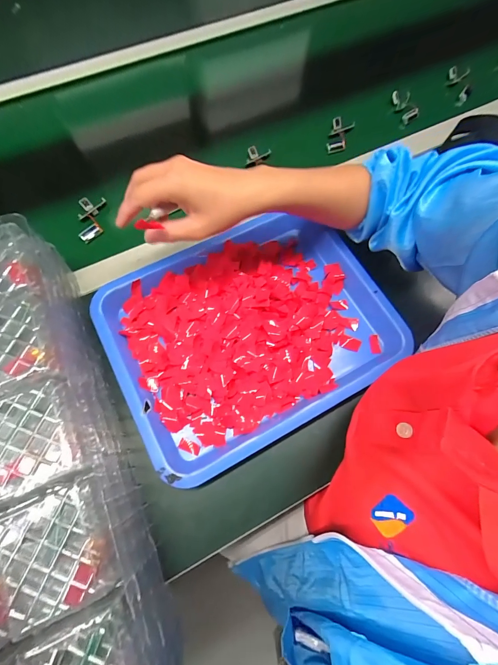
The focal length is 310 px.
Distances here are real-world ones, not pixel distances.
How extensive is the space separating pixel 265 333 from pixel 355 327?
0.120 m

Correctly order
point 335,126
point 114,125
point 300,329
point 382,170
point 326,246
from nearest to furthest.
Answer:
point 382,170, point 300,329, point 326,246, point 335,126, point 114,125

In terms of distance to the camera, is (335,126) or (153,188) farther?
(335,126)

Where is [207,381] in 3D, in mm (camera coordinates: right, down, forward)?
(-49, 58, 367)

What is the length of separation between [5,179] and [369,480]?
4.684ft

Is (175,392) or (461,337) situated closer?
(461,337)

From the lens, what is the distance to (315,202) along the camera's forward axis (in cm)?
32.8

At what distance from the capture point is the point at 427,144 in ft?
1.719

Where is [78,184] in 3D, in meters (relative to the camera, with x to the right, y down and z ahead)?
(-0.676, -0.587, 1.241)

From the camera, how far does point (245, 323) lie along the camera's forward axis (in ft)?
1.246

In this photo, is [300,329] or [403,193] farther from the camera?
[300,329]

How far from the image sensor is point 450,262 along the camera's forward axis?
1.000 feet

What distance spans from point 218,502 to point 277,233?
1.174ft

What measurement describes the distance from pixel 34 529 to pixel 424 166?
479 mm

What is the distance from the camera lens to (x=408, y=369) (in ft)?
0.889

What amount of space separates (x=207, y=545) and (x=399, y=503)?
22.1cm

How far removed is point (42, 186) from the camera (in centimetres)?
116.8

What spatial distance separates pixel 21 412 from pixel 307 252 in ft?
1.270

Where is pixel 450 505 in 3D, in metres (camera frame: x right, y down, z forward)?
(0.117, 0.100, 0.179)

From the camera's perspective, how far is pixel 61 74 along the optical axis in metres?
0.585

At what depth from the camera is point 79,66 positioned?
0.581 m

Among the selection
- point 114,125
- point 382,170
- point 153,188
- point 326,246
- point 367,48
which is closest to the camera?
point 153,188

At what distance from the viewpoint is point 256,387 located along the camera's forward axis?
14.75 inches
